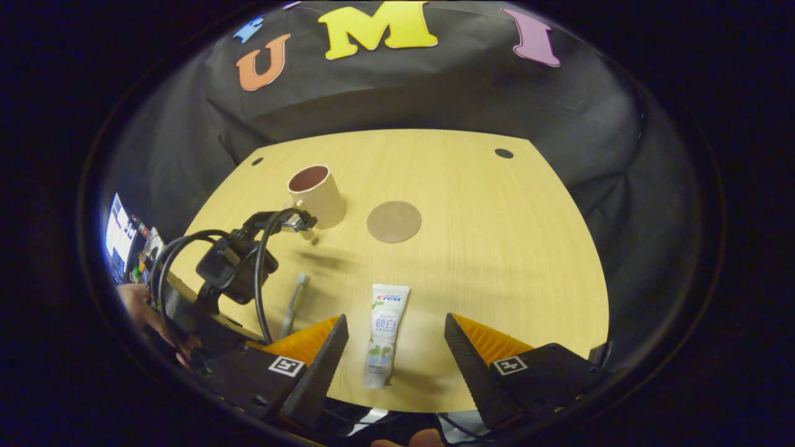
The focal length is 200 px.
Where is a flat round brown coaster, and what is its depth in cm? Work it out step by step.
Pixel: (394, 221)
Endpoints: (366, 221), (422, 221)
Apparent size = 422 - 366 = 56 px
True size ≈ 9.6 cm
Distance from the camera = focal length · true size / apparent size = 200 · 9.6 / 56 = 34.3 cm
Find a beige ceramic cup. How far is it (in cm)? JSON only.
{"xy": [317, 195], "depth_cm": 28.7}
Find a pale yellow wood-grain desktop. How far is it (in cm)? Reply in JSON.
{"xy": [497, 261], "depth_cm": 27.9}
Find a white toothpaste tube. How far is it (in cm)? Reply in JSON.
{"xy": [384, 335], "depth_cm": 20.3}
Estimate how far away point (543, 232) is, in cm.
30.2
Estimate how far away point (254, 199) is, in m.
0.427
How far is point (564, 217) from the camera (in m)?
0.317
